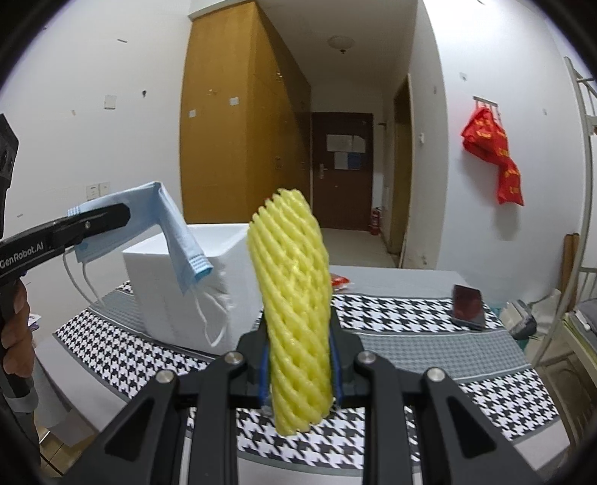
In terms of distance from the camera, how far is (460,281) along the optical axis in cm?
51.2

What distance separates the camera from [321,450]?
0.165 meters

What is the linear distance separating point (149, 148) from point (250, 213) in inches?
34.72

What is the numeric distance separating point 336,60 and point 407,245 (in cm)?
253.5

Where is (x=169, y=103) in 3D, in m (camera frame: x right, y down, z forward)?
(-0.958, -1.052, 1.301)

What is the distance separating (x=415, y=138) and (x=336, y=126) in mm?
2143

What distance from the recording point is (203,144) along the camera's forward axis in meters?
1.490

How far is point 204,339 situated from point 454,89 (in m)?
1.655

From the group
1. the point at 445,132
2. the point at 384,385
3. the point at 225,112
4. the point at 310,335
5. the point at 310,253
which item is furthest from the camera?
the point at 225,112

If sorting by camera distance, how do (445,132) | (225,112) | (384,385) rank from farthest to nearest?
1. (225,112)
2. (445,132)
3. (384,385)

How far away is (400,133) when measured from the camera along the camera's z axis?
93.63 inches

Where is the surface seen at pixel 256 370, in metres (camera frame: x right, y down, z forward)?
(-0.015, 0.044, 0.070)

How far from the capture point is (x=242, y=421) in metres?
0.201

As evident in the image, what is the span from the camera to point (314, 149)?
3757 mm

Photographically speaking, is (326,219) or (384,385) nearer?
(384,385)

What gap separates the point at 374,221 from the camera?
12.223 feet

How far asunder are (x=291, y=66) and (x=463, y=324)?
2.968 m

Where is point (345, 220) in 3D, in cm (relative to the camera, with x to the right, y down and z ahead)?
(82.0, -38.7, 400.2)

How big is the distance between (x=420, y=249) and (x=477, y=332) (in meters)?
1.483

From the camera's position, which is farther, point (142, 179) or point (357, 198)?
point (357, 198)

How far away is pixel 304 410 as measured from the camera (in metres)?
0.068

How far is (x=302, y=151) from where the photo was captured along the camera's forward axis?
3.136 metres

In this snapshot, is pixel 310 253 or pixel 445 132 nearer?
pixel 310 253
